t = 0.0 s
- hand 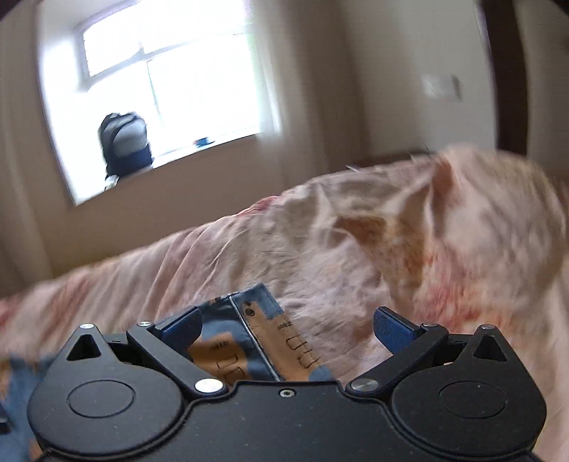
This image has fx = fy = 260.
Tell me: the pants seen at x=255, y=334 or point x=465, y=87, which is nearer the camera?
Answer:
The pants seen at x=255, y=334
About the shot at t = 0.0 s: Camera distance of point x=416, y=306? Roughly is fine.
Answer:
Roughly 225 mm
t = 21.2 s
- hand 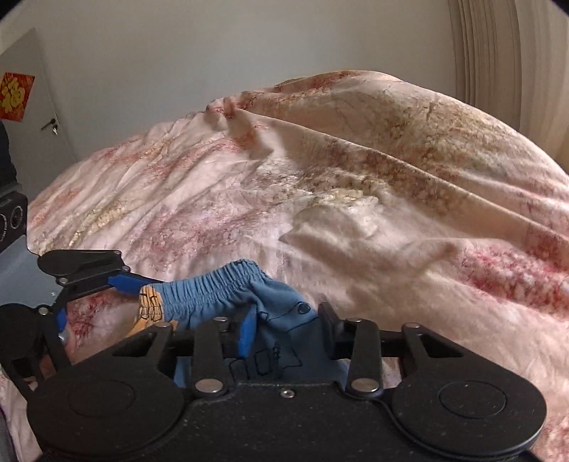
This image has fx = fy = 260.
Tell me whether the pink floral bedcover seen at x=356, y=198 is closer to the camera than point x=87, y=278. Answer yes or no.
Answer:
No
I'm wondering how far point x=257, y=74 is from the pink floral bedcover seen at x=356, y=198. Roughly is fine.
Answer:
Roughly 1562 mm
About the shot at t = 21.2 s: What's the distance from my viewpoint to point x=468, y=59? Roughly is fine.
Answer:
Roughly 1141 mm
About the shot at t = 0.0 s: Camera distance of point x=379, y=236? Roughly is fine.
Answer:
Roughly 294 mm
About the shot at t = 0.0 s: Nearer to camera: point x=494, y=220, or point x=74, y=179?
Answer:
Point x=494, y=220
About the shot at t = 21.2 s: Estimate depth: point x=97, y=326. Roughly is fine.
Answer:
Roughly 193 mm
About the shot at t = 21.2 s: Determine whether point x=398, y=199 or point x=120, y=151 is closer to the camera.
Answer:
Point x=398, y=199
